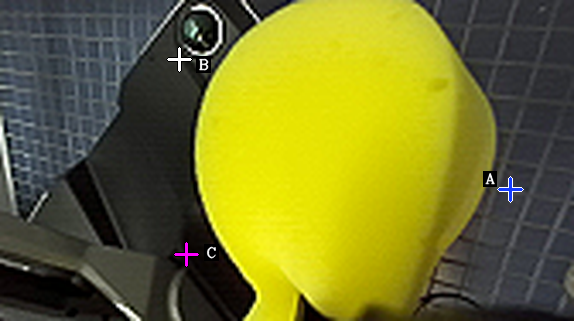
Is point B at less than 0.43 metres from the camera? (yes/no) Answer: Yes.
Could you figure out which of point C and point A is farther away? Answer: My answer is point A.
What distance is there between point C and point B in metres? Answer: Roughly 0.233 metres.
